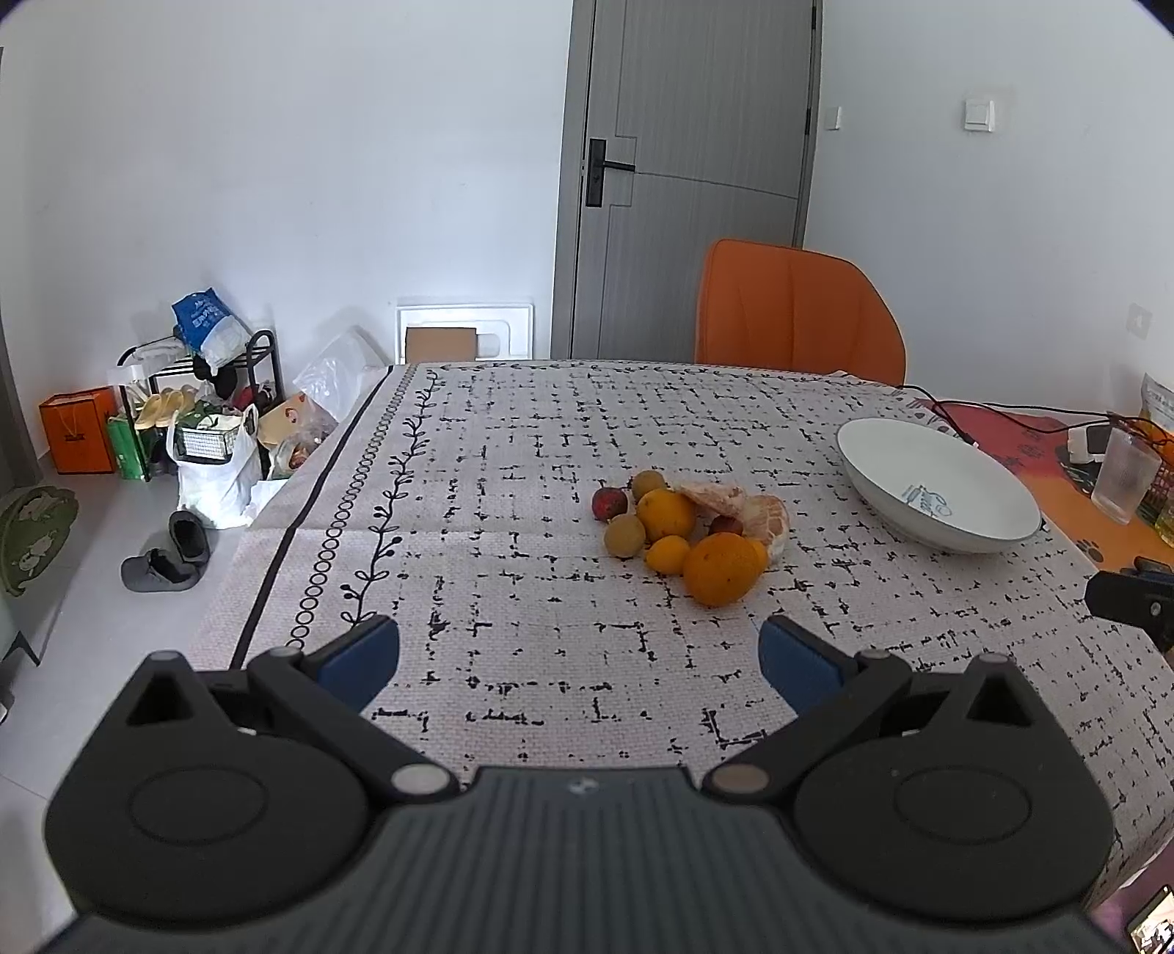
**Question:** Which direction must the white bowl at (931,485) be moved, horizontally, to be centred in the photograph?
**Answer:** left

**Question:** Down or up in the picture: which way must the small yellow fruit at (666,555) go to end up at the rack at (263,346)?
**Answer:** up

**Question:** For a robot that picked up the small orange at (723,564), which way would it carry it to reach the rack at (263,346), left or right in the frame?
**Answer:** left

